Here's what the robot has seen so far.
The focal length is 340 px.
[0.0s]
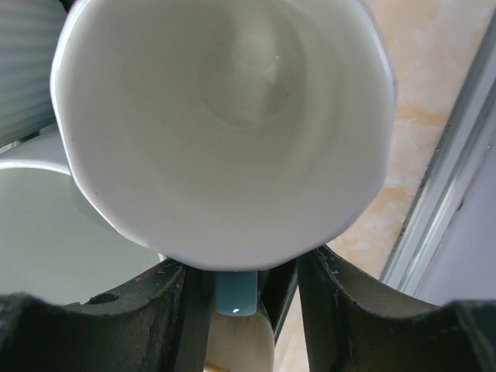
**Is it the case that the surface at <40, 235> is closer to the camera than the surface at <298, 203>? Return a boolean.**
False

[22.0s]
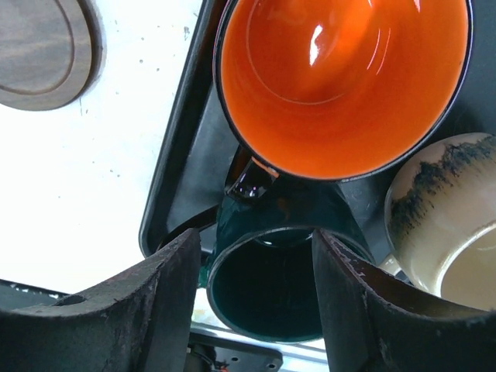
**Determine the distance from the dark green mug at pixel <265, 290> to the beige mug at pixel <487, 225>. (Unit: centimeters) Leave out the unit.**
12.5

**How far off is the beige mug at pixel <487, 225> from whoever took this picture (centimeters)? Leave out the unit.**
13.8

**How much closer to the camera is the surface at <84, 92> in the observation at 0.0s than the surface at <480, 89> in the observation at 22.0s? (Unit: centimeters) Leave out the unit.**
11.7

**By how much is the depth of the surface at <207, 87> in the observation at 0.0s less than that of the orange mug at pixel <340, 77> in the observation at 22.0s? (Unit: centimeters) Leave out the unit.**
5.0

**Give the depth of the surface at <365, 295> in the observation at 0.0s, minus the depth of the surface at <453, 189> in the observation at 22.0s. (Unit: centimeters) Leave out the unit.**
-8.2

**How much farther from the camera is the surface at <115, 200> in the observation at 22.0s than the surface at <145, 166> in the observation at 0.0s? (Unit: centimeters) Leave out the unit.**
15.3

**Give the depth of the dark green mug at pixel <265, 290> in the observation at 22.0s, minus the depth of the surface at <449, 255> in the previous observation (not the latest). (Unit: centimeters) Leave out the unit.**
-3.7

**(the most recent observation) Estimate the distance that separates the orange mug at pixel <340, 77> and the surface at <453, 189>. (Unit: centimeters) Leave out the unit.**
8.2

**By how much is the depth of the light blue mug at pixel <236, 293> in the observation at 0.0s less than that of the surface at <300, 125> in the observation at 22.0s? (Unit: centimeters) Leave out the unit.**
5.4

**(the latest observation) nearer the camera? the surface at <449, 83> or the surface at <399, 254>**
surface at <449, 83>

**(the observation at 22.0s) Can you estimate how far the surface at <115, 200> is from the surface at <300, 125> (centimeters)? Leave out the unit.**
15.1

